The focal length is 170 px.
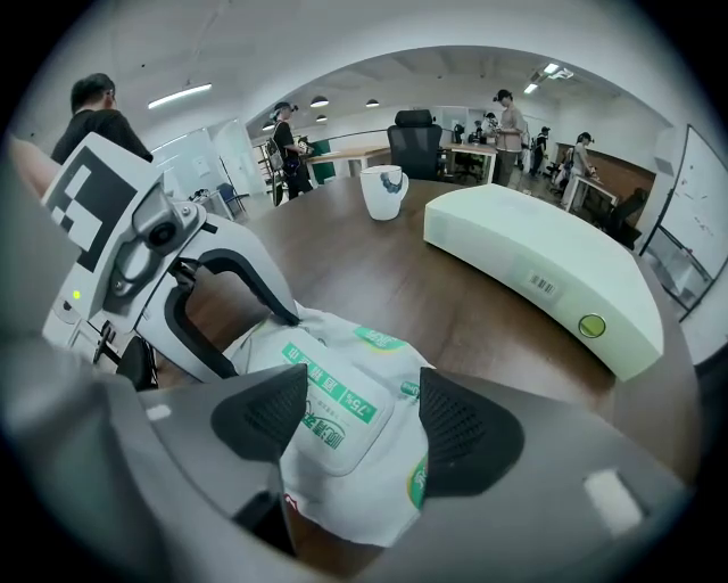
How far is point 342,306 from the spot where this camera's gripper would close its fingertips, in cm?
9.5

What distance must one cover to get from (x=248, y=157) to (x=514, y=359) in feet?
21.14

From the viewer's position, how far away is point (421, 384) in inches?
3.85

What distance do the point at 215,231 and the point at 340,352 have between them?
129 millimetres

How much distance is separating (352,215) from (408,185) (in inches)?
10.81

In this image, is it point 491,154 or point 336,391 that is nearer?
point 336,391

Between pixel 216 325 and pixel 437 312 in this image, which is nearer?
pixel 437 312

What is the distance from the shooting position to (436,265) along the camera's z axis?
8.69 inches

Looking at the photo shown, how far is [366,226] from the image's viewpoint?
328 millimetres

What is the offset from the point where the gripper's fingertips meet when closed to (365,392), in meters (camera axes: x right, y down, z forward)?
(0.009, 0.011, -0.012)

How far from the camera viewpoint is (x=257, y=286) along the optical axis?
126 millimetres

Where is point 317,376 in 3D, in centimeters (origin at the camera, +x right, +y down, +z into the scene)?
(-3.0, 6.0, 10.3)

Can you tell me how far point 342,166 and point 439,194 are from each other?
130.59 inches

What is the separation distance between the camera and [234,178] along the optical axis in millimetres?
4275

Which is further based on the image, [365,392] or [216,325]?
[216,325]

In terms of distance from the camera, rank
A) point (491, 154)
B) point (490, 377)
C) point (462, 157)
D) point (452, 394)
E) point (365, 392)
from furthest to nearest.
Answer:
1. point (462, 157)
2. point (491, 154)
3. point (490, 377)
4. point (365, 392)
5. point (452, 394)

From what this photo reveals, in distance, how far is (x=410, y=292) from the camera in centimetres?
19.7

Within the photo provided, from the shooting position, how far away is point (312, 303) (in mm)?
205

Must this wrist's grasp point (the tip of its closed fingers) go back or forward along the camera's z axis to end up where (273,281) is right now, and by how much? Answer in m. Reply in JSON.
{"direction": "forward", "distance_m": 0.026}

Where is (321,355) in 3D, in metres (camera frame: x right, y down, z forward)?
(-0.029, 0.049, 0.114)

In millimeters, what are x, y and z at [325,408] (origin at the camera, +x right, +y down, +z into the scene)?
(-22, 74, 90)

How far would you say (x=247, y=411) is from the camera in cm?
4.6

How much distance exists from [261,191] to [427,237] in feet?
20.57

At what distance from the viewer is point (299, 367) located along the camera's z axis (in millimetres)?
87

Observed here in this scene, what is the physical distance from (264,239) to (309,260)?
186 mm

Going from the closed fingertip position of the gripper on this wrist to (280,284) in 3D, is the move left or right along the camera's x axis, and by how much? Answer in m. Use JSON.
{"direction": "left", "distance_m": 0.062}

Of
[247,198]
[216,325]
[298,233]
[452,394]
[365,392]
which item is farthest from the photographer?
[247,198]
